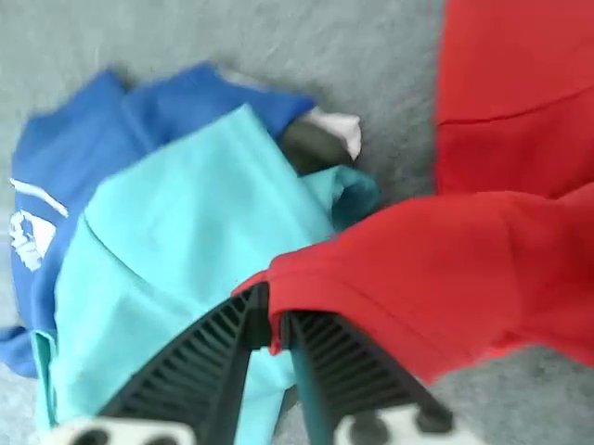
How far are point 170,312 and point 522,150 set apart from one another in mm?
179

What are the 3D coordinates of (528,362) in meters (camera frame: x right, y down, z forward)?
(0.133, 0.080, 0.233)

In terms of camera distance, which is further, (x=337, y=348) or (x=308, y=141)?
(x=308, y=141)

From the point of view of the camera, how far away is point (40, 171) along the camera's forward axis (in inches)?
9.68

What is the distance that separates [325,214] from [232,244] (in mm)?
43

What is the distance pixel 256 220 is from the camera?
7.31 inches

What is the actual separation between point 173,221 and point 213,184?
0.024m

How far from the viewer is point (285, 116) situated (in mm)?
205

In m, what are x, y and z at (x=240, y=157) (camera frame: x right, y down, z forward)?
(-0.021, -0.028, 0.189)

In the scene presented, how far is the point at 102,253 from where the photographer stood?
18.8 centimetres

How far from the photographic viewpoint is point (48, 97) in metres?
0.288

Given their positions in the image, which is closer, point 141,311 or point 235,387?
point 235,387

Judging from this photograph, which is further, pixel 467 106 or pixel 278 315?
pixel 467 106

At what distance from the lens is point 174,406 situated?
82 mm

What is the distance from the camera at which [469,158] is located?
0.684ft

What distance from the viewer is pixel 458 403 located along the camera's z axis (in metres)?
0.244

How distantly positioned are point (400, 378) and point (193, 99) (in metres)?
0.176
